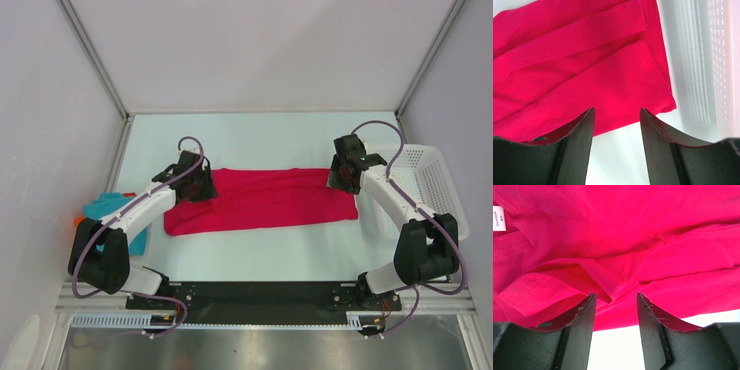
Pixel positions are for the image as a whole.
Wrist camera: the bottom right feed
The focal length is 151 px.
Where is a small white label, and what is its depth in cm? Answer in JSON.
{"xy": [498, 217], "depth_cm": 15.9}
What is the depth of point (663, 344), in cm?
6.4
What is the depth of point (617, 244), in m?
0.21
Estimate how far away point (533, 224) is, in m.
0.17
